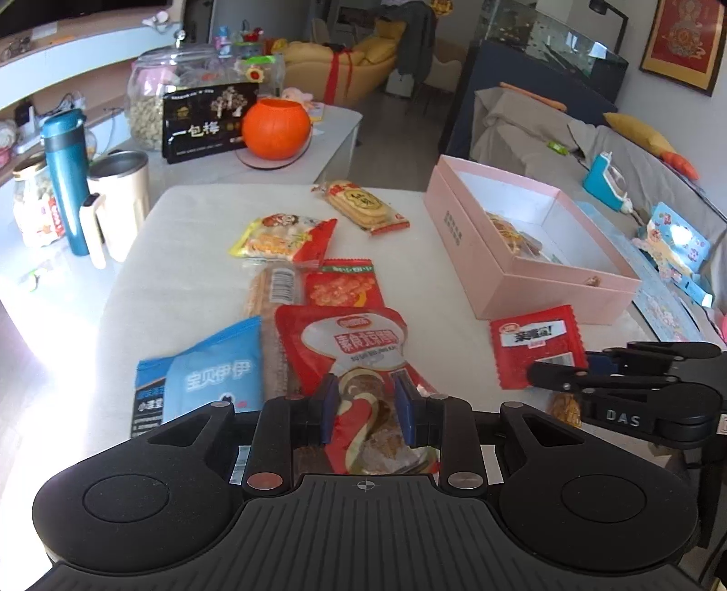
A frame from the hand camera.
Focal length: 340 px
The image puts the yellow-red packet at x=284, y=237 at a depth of 0.271m.
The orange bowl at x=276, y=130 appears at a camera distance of 0.612m.
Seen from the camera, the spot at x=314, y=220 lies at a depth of 0.299m.
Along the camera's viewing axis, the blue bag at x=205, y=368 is 0.153m out.
